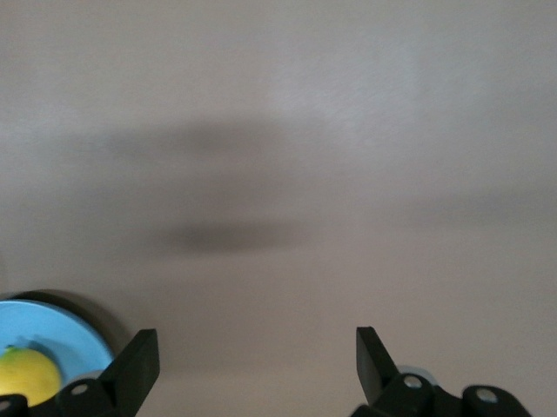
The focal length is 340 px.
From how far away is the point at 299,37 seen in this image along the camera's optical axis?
308mm

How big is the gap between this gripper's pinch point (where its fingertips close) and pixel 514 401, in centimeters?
10.4

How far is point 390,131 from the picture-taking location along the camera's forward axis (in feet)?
1.08

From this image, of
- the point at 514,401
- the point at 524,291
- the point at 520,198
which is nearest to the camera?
the point at 514,401

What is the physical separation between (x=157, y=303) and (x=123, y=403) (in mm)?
285

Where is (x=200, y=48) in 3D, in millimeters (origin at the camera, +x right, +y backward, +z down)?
(-74, -312, -151)

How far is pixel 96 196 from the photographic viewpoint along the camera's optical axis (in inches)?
13.82

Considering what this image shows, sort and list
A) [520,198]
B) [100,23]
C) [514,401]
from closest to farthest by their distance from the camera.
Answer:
[514,401]
[100,23]
[520,198]

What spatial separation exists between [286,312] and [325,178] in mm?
159

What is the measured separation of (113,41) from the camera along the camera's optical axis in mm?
312

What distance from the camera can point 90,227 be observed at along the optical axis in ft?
1.18

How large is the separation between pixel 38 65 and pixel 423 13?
363 millimetres

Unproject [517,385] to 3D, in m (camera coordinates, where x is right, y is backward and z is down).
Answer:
(0.286, -0.402, 0.212)

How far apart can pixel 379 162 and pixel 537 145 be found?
0.15 metres

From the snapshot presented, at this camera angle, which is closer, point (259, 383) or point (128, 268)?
point (128, 268)

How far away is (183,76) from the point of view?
1.046 ft

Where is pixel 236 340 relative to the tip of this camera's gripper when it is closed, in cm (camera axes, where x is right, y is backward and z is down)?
(-4.1, -23.0, 9.4)

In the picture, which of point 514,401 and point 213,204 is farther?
point 213,204

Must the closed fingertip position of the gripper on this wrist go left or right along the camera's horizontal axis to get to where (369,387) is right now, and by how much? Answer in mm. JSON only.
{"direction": "right", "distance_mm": 45}

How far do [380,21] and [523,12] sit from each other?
12.6 centimetres

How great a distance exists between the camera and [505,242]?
355 millimetres

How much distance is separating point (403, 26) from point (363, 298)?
27.6 cm

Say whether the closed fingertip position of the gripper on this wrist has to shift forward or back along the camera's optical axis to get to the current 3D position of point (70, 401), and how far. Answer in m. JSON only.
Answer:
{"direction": "back", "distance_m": 0.067}

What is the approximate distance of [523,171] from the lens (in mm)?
335

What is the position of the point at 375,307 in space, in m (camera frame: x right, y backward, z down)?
(0.107, -0.378, 0.111)

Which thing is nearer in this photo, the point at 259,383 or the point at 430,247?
the point at 430,247

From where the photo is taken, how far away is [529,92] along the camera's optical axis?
316 millimetres
